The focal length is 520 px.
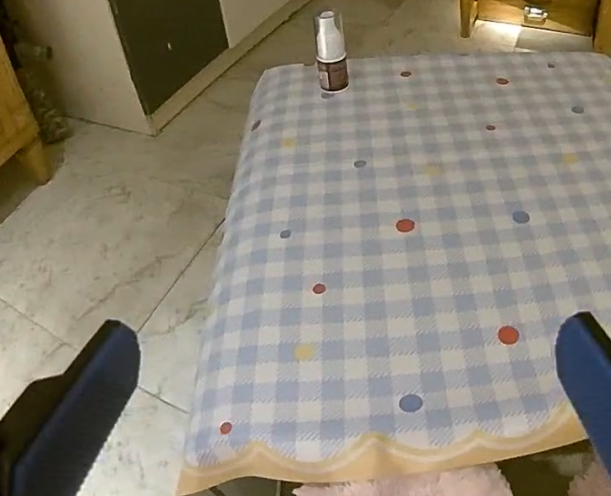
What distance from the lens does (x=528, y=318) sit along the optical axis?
343mm

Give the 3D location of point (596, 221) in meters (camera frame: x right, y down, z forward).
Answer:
(0.245, -0.017, 0.392)

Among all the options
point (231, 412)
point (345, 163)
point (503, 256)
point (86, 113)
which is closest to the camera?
point (231, 412)

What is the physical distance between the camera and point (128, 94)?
122.8 cm

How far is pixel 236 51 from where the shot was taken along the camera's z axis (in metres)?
1.50

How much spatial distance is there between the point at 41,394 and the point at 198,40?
1.41 meters

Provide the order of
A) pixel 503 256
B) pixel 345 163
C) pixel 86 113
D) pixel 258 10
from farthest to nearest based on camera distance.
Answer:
pixel 258 10 > pixel 86 113 > pixel 345 163 > pixel 503 256

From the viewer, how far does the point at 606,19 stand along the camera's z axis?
3.987 feet

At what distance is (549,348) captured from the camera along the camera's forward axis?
0.32 m

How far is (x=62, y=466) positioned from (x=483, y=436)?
0.880ft

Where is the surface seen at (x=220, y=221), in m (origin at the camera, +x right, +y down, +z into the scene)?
(-0.177, -0.053, 1.081)

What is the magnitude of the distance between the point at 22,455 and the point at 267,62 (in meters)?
1.56

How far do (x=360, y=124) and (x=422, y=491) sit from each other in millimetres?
365

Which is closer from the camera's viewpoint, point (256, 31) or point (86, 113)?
point (86, 113)

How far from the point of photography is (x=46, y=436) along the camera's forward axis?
0.07m

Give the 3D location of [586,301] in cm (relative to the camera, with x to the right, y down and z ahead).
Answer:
(20.4, 4.4, 34.3)

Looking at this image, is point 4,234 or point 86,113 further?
point 86,113

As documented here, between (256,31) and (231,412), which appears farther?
(256,31)

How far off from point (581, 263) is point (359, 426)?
0.21 meters

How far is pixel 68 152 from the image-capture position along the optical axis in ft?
4.35

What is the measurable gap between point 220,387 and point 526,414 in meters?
0.20

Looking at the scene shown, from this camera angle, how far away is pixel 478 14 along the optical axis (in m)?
1.54

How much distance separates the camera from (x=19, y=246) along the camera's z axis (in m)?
1.10
